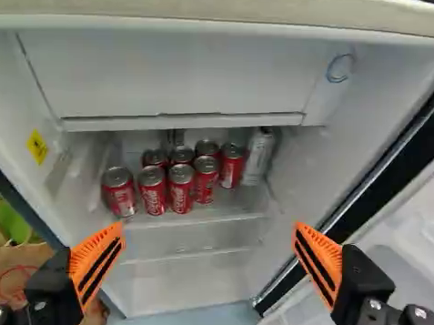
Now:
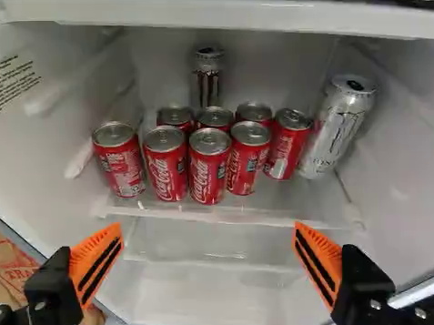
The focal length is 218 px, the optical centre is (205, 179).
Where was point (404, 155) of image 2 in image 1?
[293, 170]
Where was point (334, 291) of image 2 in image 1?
on the gripper
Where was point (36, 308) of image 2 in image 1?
on the gripper
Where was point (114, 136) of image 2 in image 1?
[117, 178]
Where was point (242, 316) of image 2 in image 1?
[216, 291]
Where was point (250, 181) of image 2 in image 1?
[210, 194]
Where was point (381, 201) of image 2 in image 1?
[287, 197]
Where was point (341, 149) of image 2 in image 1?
[263, 166]
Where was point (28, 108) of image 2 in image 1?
[72, 175]
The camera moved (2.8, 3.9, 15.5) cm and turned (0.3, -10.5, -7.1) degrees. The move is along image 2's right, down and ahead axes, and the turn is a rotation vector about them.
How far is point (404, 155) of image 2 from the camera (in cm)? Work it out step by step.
Same point in image 1: (293, 170)
Lens distortion: small
Corrected for the turn = (293, 170) rotated by (-0.3, 10.5, 7.1) degrees = (344, 185)
Disparity in x = 344 - 404 = -60 px
Pixels from centre = 344 - 205 = 139 px
Depth = (focal length * move right - pixels from centre * move ahead) / disparity = (218 * 2.8 - 139 * 15.5) / (-60) = (610.4 - 2154.5) / (-60) = -1544.1 / (-60) = 25.7 cm
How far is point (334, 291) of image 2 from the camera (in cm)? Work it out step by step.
Same point in image 1: it moves with the camera, so can't triangulate
Depth by eye ≈ 12.1 cm
